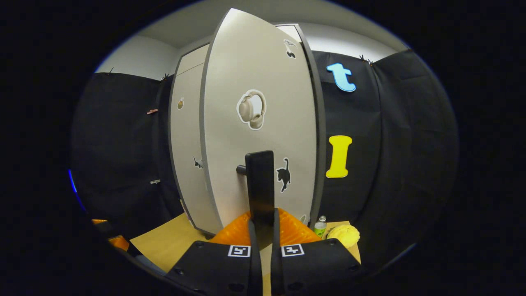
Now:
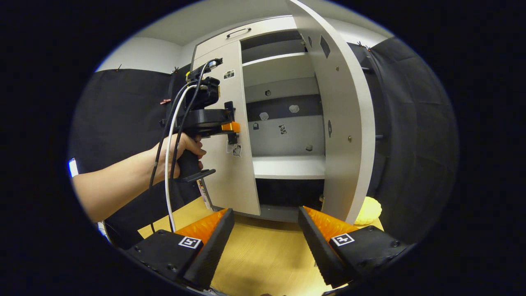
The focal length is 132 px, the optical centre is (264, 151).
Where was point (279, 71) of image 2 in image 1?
hidden
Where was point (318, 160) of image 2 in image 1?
hidden
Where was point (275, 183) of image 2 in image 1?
hidden
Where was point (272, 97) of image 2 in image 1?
hidden
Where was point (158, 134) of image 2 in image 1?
[144, 146]
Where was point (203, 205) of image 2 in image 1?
[187, 222]
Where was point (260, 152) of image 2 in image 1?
hidden
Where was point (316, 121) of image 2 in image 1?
hidden
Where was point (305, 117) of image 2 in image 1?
hidden
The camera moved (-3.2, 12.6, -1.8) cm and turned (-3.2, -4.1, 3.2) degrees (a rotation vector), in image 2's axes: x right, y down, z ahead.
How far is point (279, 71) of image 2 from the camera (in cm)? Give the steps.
Same point in image 1: hidden, so can't triangulate
Estimated depth ≈ 48.1 cm
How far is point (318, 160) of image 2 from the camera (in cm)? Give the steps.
Same point in image 1: hidden, so can't triangulate
Estimated depth ≈ 52.3 cm
